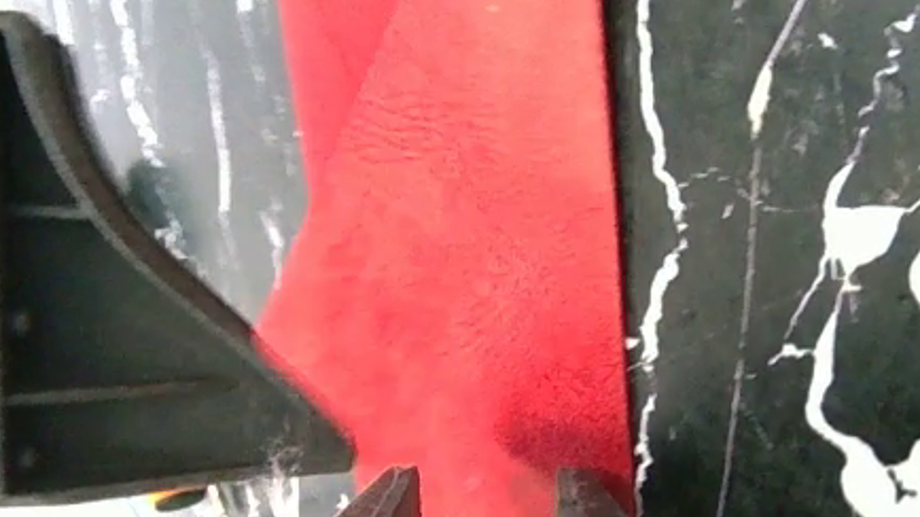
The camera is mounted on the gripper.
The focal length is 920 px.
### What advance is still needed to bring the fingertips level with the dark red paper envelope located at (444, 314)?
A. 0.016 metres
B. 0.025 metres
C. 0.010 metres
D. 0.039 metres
D

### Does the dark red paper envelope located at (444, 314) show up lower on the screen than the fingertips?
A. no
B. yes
A

